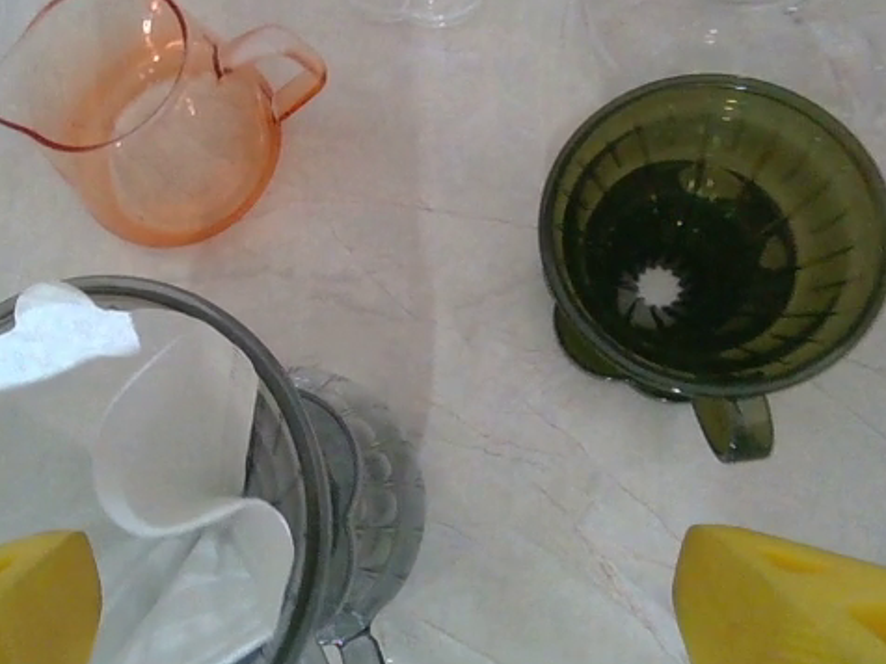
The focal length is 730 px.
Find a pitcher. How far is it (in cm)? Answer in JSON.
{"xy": [153, 114], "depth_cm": 36.8}
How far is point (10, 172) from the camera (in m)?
0.375
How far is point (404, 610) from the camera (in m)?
0.296
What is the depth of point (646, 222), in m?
0.288
